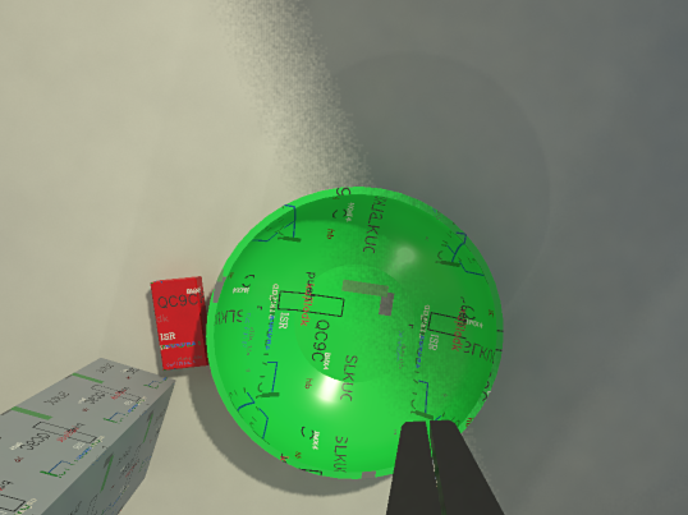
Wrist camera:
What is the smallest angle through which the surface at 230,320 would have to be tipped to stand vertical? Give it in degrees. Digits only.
34
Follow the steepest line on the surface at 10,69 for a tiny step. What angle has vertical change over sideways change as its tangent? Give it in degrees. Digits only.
0
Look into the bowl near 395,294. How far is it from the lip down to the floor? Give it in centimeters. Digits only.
4.4
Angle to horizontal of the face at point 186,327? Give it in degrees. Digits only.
0
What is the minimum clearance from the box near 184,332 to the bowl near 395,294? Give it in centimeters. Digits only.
2.0
